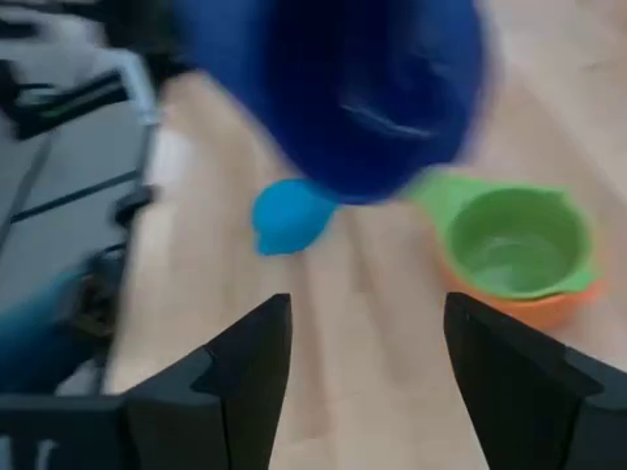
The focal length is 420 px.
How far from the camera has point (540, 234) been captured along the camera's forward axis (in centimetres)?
26.6

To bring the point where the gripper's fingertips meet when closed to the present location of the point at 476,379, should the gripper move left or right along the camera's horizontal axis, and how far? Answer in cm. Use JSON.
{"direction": "right", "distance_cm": 2.0}

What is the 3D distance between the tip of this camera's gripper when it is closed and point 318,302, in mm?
213

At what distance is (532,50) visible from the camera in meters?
0.402

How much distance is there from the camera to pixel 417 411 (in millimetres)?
249

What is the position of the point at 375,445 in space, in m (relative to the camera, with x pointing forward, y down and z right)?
(0.246, 0.124, 0.037)

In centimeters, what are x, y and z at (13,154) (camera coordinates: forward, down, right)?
(271.8, -50.7, -189.0)

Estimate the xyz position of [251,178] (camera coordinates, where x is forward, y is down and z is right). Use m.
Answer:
(0.437, -0.058, -0.063)

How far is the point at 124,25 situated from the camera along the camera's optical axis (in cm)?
20.0

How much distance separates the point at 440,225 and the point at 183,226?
0.882 ft

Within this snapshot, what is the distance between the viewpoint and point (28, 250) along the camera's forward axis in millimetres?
2012

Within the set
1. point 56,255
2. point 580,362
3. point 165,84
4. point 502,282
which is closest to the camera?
point 580,362

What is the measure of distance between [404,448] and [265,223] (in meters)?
0.194

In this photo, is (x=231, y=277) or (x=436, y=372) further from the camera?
(x=231, y=277)

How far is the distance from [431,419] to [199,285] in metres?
0.222

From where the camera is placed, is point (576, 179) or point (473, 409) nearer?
point (473, 409)

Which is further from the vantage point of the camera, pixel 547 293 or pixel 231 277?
pixel 231 277

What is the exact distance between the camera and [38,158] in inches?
101.29

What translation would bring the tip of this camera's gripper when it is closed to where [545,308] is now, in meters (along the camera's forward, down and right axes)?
(0.108, 0.019, 0.107)

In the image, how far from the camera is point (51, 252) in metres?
1.930

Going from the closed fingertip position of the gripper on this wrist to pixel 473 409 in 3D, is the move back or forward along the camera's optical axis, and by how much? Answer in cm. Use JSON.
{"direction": "back", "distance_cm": 2.0}

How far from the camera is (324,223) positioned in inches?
14.25

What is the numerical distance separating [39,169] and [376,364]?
9.105ft

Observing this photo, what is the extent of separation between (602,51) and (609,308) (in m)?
0.254

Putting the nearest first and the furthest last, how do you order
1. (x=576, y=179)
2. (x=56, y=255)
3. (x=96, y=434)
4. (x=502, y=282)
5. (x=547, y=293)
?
1. (x=96, y=434)
2. (x=547, y=293)
3. (x=502, y=282)
4. (x=576, y=179)
5. (x=56, y=255)

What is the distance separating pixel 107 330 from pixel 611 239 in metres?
0.389

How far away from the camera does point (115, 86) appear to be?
66.2 cm
